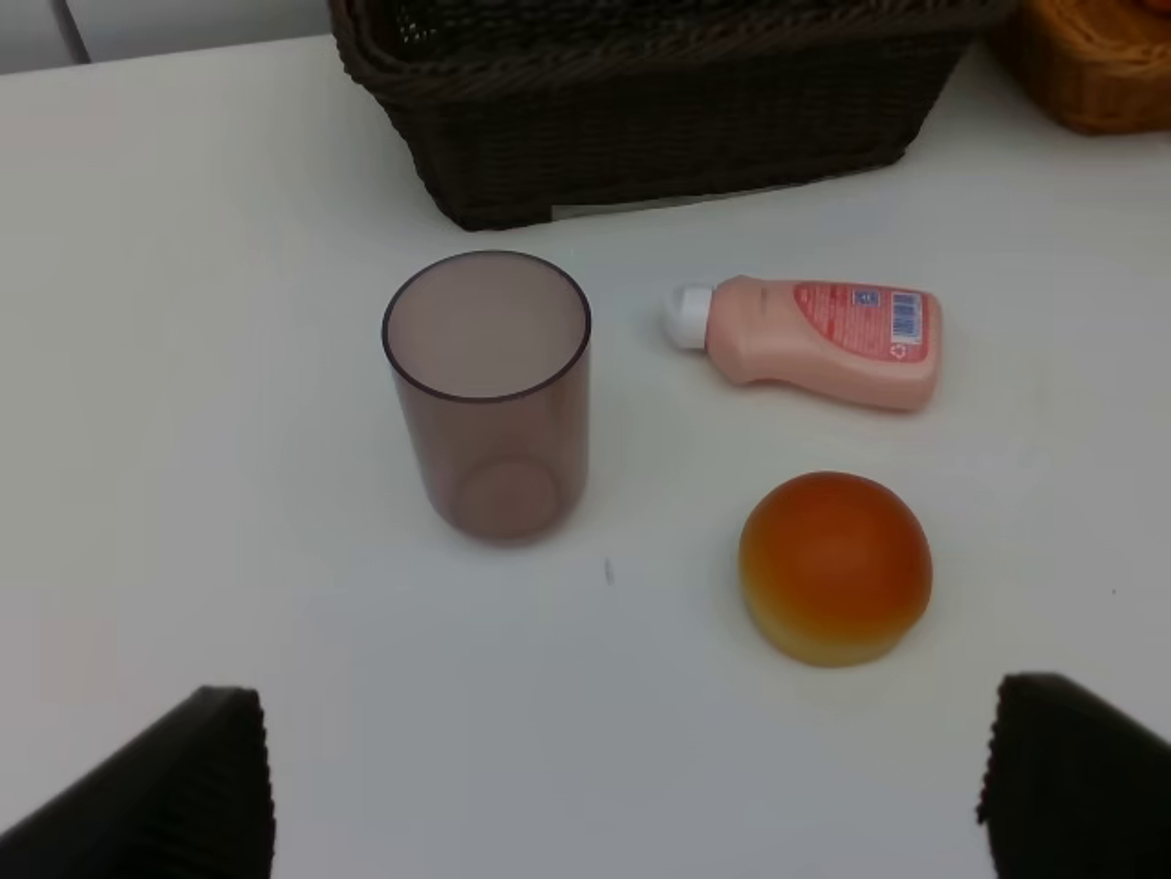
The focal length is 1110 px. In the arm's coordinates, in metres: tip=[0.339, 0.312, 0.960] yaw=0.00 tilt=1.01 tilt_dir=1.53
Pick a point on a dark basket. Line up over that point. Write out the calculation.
Dark basket: at (659, 110)
Where the gripper would land: below the picture
Offset right in the picture ~ 0.040 m
Offset up in the picture ~ 0.348 m
Picture right, in the arm's axes = (cos(yaw), sin(yaw)) = (cos(0.00), sin(0.00)) = (1.000, 0.000)
Picture up, in the arm's axes = (-sin(yaw), cos(yaw)) = (0.000, 1.000)
Move = offset right * picture right + offset up * picture up = 0.040 * (1.000, 0.000) + 0.348 * (0.000, 1.000) = (0.040, 0.348) m
New position = tip + move = (0.339, 0.312) + (0.040, 0.348) = (0.379, 0.660) m
Length of the move = sqrt(0.040**2 + 0.348**2) = 0.350 m
Lined up already (within 0.02 m)? 0.350 >= 0.02, so no
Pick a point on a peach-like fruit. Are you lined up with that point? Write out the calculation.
Peach-like fruit: at (837, 566)
Where the gripper would land: below the picture
Offset right in the picture ~ 0.093 m
Offset up in the picture ~ 0.133 m
Picture right, in the arm's axes = (cos(yaw), sin(yaw)) = (cos(0.00), sin(0.00)) = (1.000, 0.000)
Picture up, in the arm's axes = (-sin(yaw), cos(yaw)) = (0.000, 1.000)
Move = offset right * picture right + offset up * picture up = 0.093 * (1.000, 0.000) + 0.133 * (0.000, 1.000) = (0.093, 0.133) m
New position = tip + move = (0.339, 0.312) + (0.093, 0.133) = (0.432, 0.445) m
Length of the move = sqrt(0.093**2 + 0.133**2) = 0.162 m
Lined up (within 0.02 m)? 0.162 >= 0.02, so no
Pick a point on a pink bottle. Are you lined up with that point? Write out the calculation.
Pink bottle: at (824, 341)
Where the gripper would land: below the picture
Offset right in the picture ~ 0.106 m
Offset up in the picture ~ 0.244 m
Picture right, in the arm's axes = (cos(yaw), sin(yaw)) = (cos(0.00), sin(0.00)) = (1.000, 0.000)
Picture up, in the arm's axes = (-sin(yaw), cos(yaw)) = (0.000, 1.000)
Move = offset right * picture right + offset up * picture up = 0.106 * (1.000, 0.000) + 0.244 * (0.000, 1.000) = (0.106, 0.244) m
New position = tip + move = (0.339, 0.312) + (0.106, 0.244) = (0.445, 0.556) m
Length of the move = sqrt(0.106**2 + 0.244**2) = 0.266 m
Lined up (within 0.02 m)? 0.266 >= 0.02, so no
